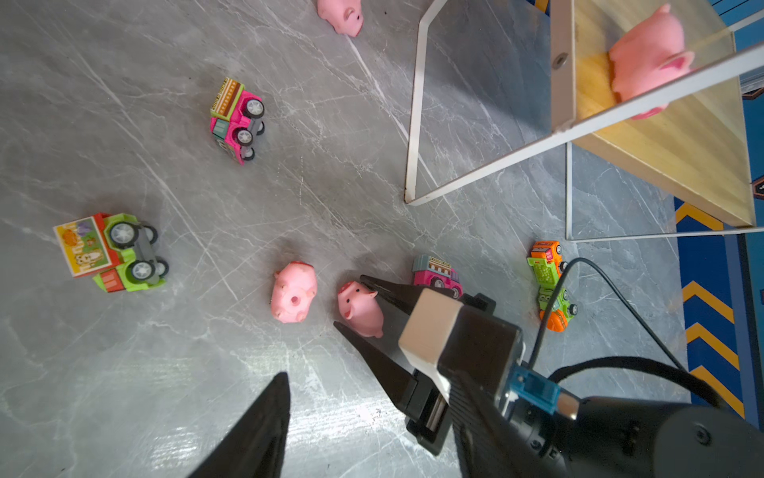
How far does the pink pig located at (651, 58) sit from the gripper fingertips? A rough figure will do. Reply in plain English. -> Distance from the fingertips to the pink pig located at (651, 58): 202mm.
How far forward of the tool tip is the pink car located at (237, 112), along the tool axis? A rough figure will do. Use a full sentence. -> The approach-axis offset between the TCP and the pink car located at (237, 112) is 151mm.
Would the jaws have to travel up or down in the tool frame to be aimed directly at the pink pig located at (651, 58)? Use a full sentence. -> In the gripper frame, pointing straight at the pink pig located at (651, 58) requires the gripper to move up.
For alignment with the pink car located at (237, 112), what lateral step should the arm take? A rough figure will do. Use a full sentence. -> To line the gripper up with the pink car located at (237, 112), it needs to move 95mm to the left.
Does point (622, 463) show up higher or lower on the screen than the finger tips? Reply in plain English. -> Point (622, 463) is lower in the image.
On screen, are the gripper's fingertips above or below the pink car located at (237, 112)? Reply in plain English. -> The gripper's fingertips appear below the pink car located at (237, 112) in the photo.
